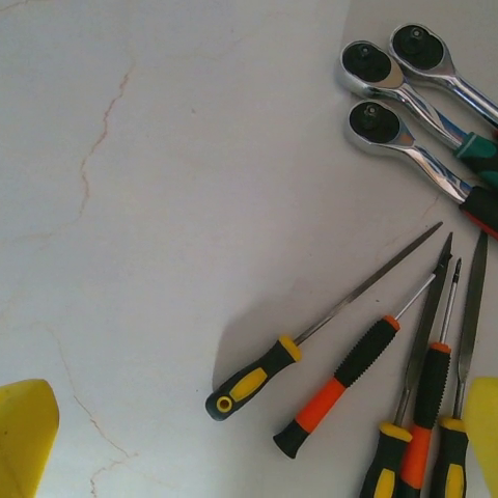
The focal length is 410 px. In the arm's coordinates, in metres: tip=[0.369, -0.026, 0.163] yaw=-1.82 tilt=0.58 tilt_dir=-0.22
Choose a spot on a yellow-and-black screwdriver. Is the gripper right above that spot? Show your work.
Yellow-and-black screwdriver: at (246, 383)
Going straight down, the gripper lands at: (264, 340)
Offset right in the image ≈ -0.010 m
Offset up in the image ≈ -0.022 m
Image right, in the arm's axes = (cos(yaw), sin(yaw)) = (cos(-1.82), sin(-1.82)) = (-0.247, -0.969)
Image up, in the arm's axes = (-sin(yaw), cos(yaw)) = (0.969, -0.247)
Move = offset right × image right + offset up × image up = -0.010 × (-0.247, -0.969) + (-0.022) × (0.969, -0.247) = (-0.019, 0.015) m
New position = tip + move = (0.369, -0.026) + (-0.019, 0.015) = (0.350, -0.011) m
Length of the move = √((-0.019)² + 0.015²) = 0.024 m
Lined up (within 0.02 m)? 0.024 ≥ 0.02, so no
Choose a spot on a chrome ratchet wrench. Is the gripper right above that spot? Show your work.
Chrome ratchet wrench: at (370, 75)
Going straight down, the gripper lands at: (264, 340)
Offset right in the image ≈ 0.064 m
Offset up in the image ≈ 0.150 m
Image right, in the arm's axes = (cos(yaw), sin(yaw)) = (cos(-1.82), sin(-1.82)) = (-0.247, -0.969)
Image up, in the arm's axes = (-sin(yaw), cos(yaw)) = (0.969, -0.247)
Move = offset right × image right + offset up × image up = 0.064 × (-0.247, -0.969) + 0.150 × (0.969, -0.247) = (0.130, -0.099) m
New position = tip + move = (0.369, -0.026) + (0.130, -0.099) = (0.499, -0.125) m
Length of the move = √(0.130² + (-0.099)²) = 0.163 m
Lined up (within 0.02 m)? 0.163 ≥ 0.02, so no
